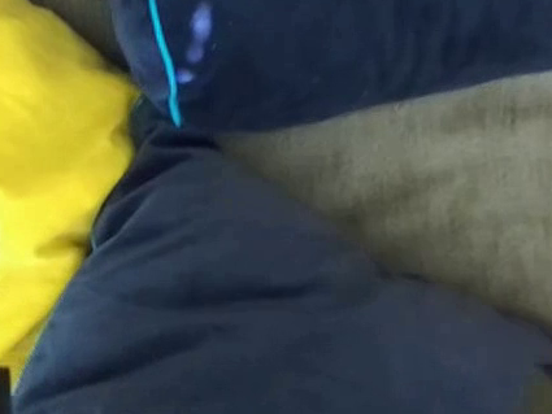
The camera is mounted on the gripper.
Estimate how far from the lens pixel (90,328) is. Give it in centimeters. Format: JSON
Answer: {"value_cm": 57.4}
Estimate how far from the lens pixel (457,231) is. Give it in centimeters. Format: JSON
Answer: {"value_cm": 78.8}
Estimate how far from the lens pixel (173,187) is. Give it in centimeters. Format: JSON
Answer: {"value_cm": 63.1}
